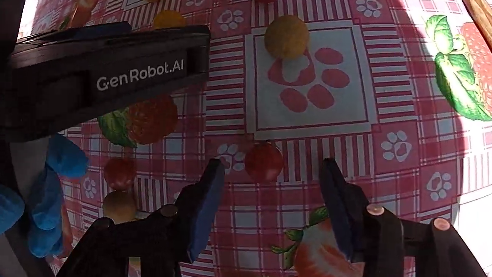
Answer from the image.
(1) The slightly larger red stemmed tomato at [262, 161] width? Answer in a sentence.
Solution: A gripper closing on the slightly larger red stemmed tomato at [262, 161] needs an opening of about 2.0 centimetres.
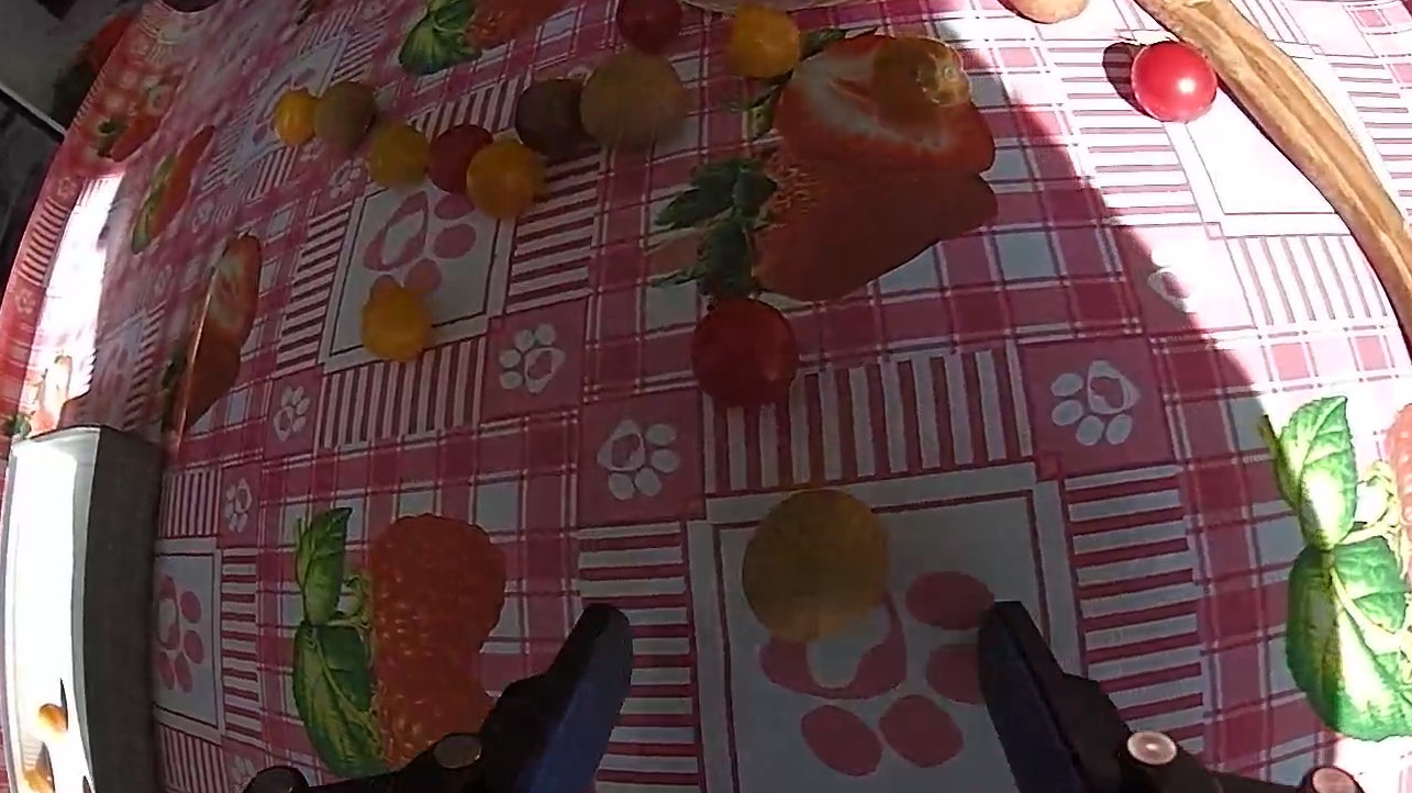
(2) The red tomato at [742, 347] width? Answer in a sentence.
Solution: A gripper closing on the red tomato at [742, 347] needs an opening of about 2.1 centimetres.
